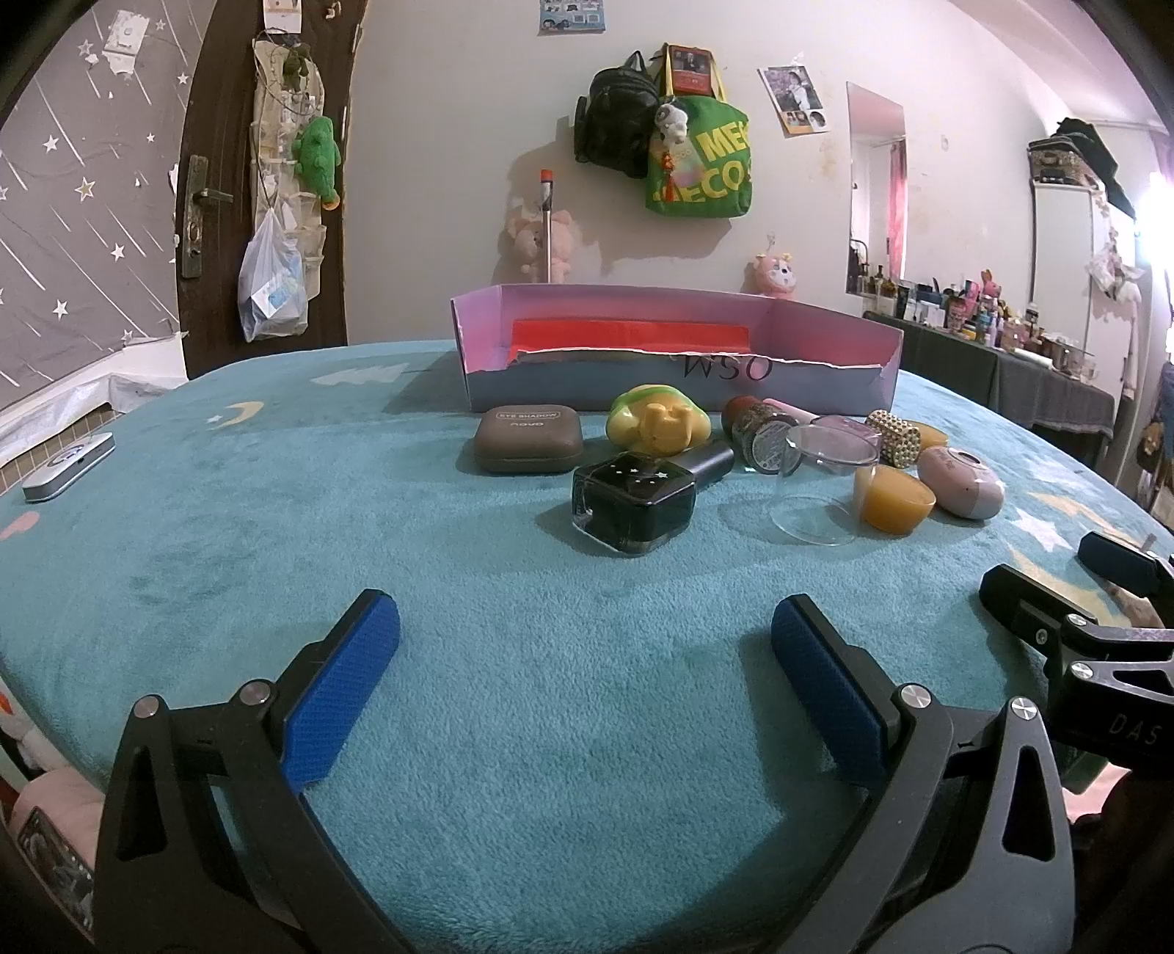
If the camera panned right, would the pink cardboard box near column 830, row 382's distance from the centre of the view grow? no
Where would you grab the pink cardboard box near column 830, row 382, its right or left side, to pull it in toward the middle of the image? left
